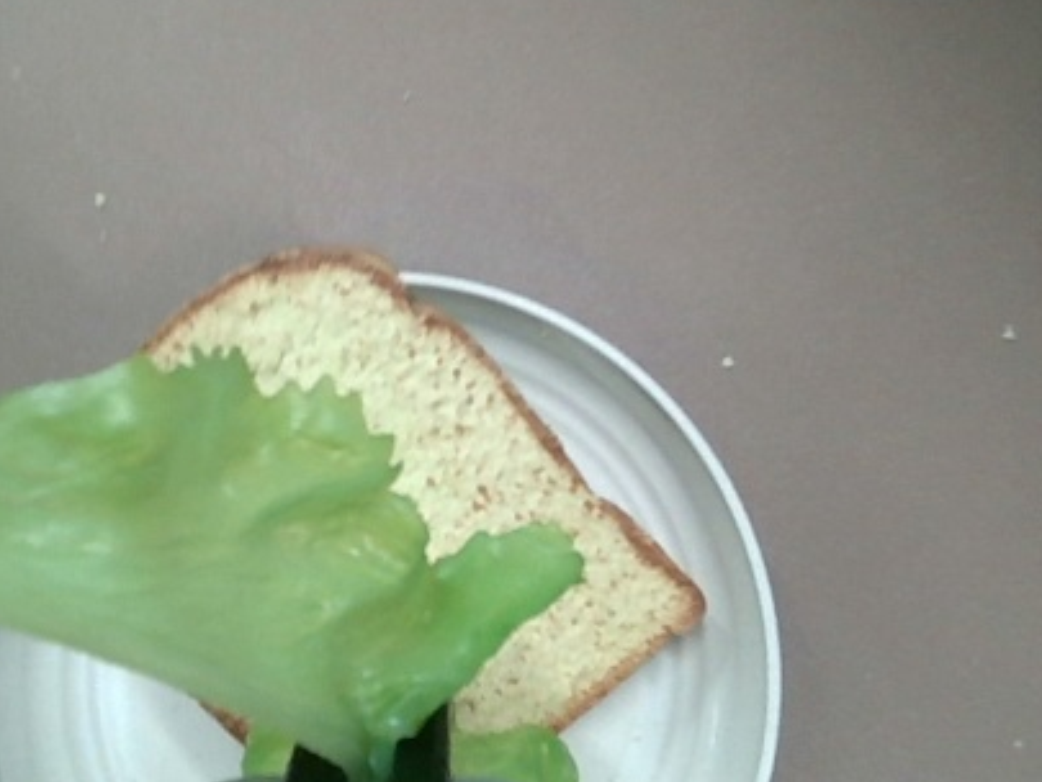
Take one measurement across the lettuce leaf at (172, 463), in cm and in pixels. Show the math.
Real span ≈ 4.3 cm
Endpoints: (95, 654), (217, 356)
Span in the image = √((217 - 95)² + (654 - 356)²) = 322 px
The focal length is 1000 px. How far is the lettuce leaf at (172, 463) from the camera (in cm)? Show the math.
Distance from the camera = focal length × real span / span in the image = 1000 × 4.3 / 322 = 13.4 cm
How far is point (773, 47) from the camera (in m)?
0.31
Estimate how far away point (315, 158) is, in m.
0.31
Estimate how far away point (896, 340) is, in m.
0.29
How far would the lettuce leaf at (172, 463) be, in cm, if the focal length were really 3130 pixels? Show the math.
Distance from the camera = focal length × real span / span in the image = 3130 × 4.3 / 322 = 41.8 cm
